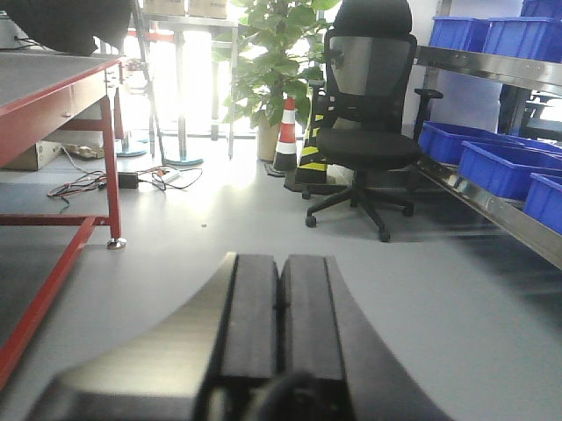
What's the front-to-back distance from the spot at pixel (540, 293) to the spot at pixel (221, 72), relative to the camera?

Approximately 1.60 m.

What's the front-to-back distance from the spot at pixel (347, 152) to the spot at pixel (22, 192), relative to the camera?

Approximately 0.43 m.

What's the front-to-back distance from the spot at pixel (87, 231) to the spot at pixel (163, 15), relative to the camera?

Approximately 1.01 m.

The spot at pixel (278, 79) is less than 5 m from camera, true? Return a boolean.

True

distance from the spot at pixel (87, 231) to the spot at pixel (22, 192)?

Approximately 0.92 m.

